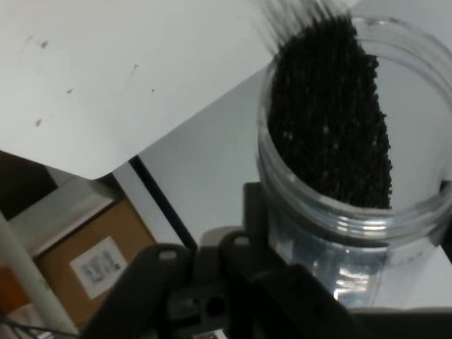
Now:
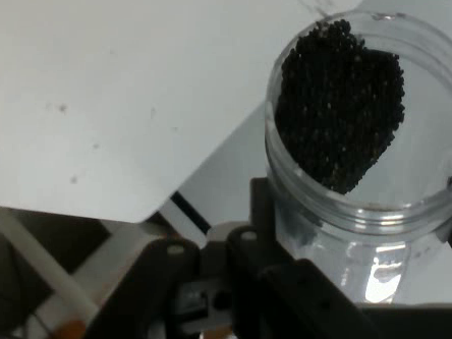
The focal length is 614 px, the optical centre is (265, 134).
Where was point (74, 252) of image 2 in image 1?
[14, 197]
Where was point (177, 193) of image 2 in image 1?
[137, 158]
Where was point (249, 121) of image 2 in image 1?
[223, 99]
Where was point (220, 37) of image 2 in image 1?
[220, 5]
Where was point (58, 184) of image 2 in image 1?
[21, 125]
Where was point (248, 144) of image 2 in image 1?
[218, 121]
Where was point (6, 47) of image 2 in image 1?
out of view
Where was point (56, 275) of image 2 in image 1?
out of view
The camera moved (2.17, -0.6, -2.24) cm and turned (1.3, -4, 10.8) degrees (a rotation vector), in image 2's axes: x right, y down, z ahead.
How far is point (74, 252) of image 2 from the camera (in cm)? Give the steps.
Match in image 1: (14, 197)
Lens distortion: small
Corrected for the turn = (14, 197) rotated by (-1.3, 4, -10.8) degrees = (79, 250)
Parallax in x = 79 − 74 = 5 px, too small to triangulate
Depth by eye ≈ 134.4 cm
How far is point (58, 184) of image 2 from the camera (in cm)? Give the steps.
Match in image 1: (21, 125)
Lens distortion: small
Corrected for the turn = (21, 125) rotated by (-1.3, 4, -10.8) degrees = (73, 180)
Parallax in x = 73 − 58 = 15 px
Pixels from centre = 73 − 265 = -192 px
Depth = (focal length × move right − pixels from centre × move ahead) / parallax = (614 × 2.17 − (-192) × (-2.24)) / 15 = (1332.38 − 430.08) / 15 = 902.3 / 15 = 60.2 cm
